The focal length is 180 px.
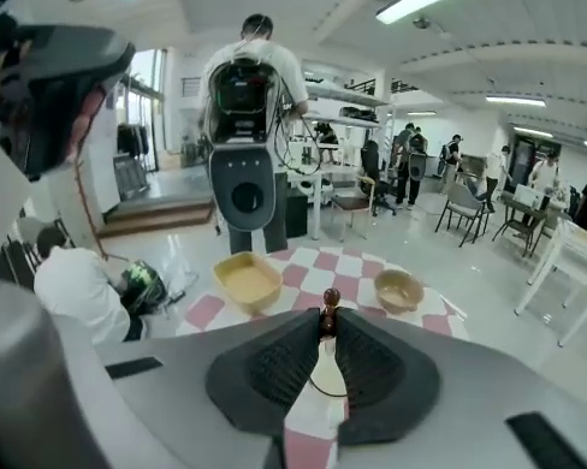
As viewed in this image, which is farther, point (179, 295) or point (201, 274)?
point (201, 274)

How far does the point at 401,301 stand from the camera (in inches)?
14.95

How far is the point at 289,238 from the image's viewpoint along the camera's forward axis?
209.1cm

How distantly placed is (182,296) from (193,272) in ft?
0.972

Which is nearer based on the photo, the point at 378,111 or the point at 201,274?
the point at 201,274

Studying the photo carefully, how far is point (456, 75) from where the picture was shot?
72.74 inches

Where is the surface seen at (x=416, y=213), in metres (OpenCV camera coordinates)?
(2.107, -0.334, 2.636)

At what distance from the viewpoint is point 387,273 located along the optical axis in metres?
0.413

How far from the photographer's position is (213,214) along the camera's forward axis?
8.900 ft

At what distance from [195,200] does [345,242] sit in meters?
2.359

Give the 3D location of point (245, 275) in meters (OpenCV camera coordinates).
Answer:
(-0.129, 0.112, 0.492)

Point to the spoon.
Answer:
[330, 301]

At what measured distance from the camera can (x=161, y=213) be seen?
2533mm

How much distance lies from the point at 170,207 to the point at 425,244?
3.631 meters

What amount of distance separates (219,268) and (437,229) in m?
2.707

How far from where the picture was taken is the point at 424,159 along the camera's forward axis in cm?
229.8

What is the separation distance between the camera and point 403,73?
96.28 inches

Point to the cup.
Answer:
(326,368)

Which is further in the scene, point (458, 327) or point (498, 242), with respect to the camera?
point (498, 242)
